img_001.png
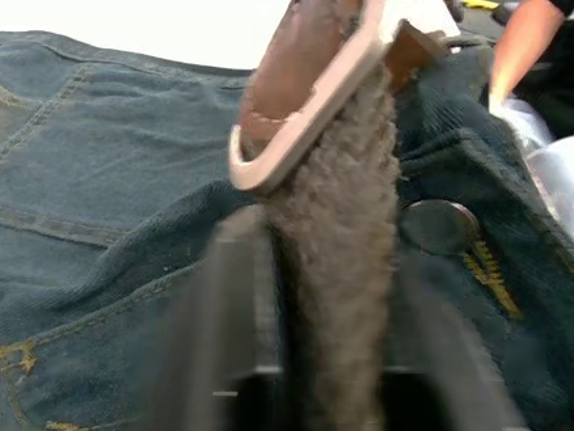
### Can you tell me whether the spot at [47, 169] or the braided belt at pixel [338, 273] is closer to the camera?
Closer: the braided belt at pixel [338, 273]

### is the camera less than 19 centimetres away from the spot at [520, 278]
Yes.

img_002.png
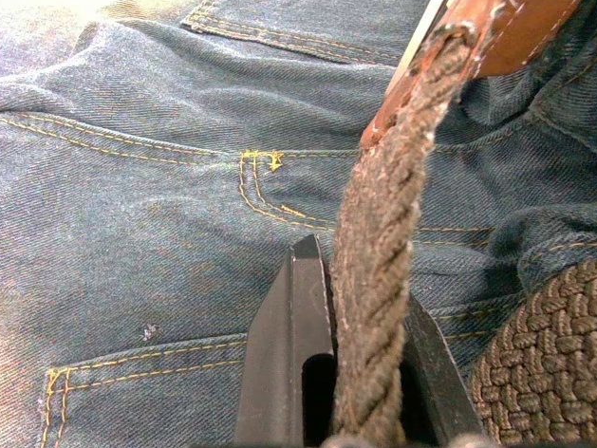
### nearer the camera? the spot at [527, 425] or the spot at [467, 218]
The spot at [527, 425].

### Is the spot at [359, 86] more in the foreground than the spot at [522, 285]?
No.

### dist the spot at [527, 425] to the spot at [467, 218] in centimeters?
6.2 centimetres or so.

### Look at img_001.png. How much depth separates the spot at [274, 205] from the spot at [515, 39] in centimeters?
Roughly 78.7 centimetres.

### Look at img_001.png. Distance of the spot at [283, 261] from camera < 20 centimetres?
Yes.

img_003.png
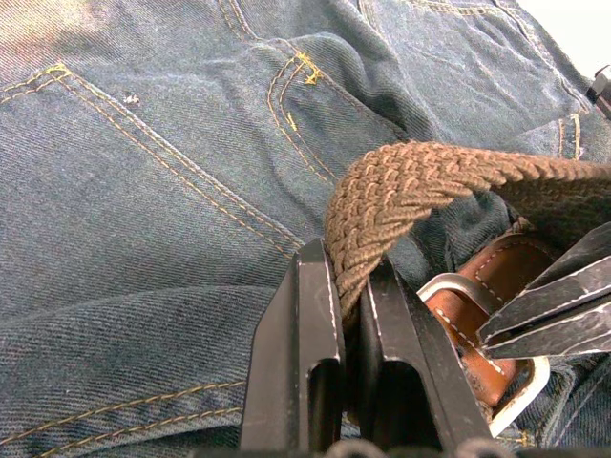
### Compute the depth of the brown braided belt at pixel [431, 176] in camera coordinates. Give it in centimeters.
Maybe 7.2 centimetres.

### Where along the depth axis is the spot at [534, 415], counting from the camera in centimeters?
Roughly 11.7 centimetres.

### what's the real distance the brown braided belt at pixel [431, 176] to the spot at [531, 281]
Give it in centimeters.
Just about 5.7 centimetres.

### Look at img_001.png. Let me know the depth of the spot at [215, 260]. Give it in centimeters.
I'd estimate 7.5 centimetres.

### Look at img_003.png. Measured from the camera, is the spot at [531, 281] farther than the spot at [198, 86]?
No.

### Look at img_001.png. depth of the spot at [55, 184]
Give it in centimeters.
The camera is 24.5 centimetres from the spot at [55, 184].

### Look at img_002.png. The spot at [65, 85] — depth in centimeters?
Close to 17.0 centimetres.

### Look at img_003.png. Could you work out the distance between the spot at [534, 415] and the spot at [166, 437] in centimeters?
I'd say 11.1 centimetres.

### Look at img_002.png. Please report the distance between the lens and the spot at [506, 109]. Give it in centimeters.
The spot at [506, 109] sits about 12.9 centimetres away.

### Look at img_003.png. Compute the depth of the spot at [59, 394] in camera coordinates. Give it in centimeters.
Roughly 10.0 centimetres.

